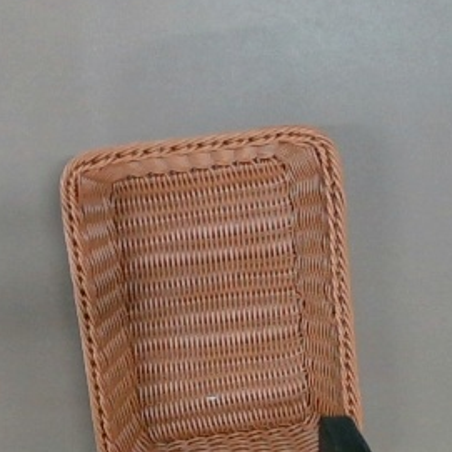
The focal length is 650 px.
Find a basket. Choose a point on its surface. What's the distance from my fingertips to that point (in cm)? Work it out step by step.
Where the fingertips would meet: pixel (130, 429), depth ≈ 16.4 cm
Basket: pixel (207, 242), depth ≈ 62.5 cm
Ahead = object depth - fingertip depth = 62.5 - 16.4 = 46.1 cm
Right of the fingertips ≈ 4.5 cm
Down from the fingertips ≈ -1.3 cm
Straight-line distance = √(ahead² + right² + down²) = √(46.1² + 4.5² + (-1.3)²) = 46.3 cm
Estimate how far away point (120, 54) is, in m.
0.61
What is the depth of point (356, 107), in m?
0.60
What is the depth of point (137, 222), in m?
0.62
